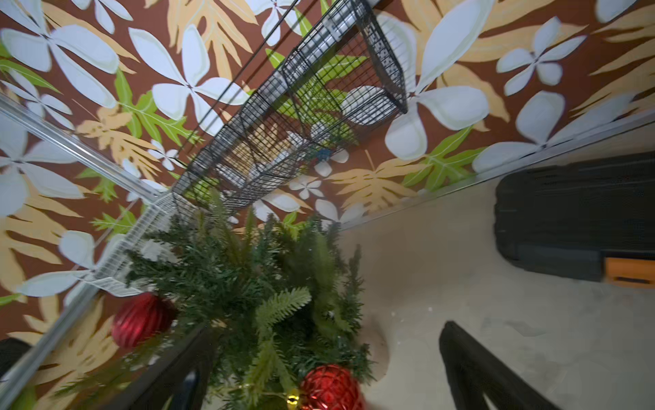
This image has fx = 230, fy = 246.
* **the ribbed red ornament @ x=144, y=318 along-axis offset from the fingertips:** 4.1 in
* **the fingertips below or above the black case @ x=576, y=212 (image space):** Below
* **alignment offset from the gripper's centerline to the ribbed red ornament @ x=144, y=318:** Left by 7.7 in; down by 4.8 in
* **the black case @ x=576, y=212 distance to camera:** 11.3 in
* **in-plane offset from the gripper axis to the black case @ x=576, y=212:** Right by 12.3 in; down by 1.9 in
